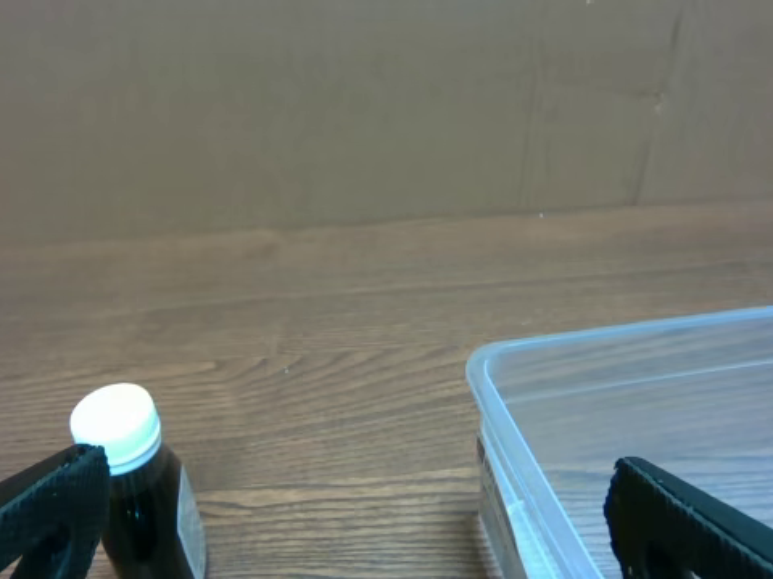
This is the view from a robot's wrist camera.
Viewing the camera frame correctly, on which side of the gripper is the white cap at (116, 423), left or right?
=> Left
If the gripper must move away from the dark bottle at (152, 533), should it shift right or left in this view?
=> Right
If y increases upward from the bottom of the image, is the y of the dark bottle at (152, 533) minus the y of the white cap at (116, 423) positive or negative?
=> Negative
